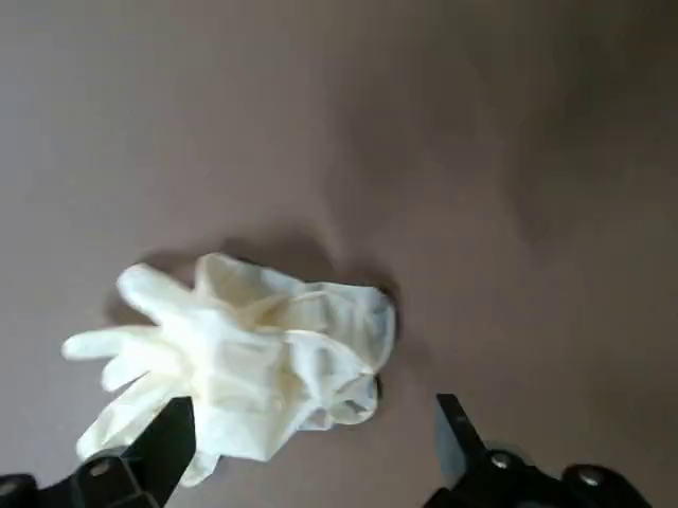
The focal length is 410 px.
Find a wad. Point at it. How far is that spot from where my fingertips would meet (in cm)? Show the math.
Where the fingertips would meet: at (317, 399), depth ≈ 15.6 cm
Wad: at (245, 361), depth ≈ 19.0 cm
Ahead = object depth - fingertip depth = 19.0 - 15.6 = 3.4 cm
Right of the fingertips ≈ -3.6 cm
Down from the fingertips ≈ -0.6 cm
Straight-line distance = √(ahead² + right² + down²) = √(3.4² + (-3.6)² + (-0.6)²) = 5.0 cm
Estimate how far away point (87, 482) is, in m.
0.09
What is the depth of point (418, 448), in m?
0.24
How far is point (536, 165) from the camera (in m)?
0.20
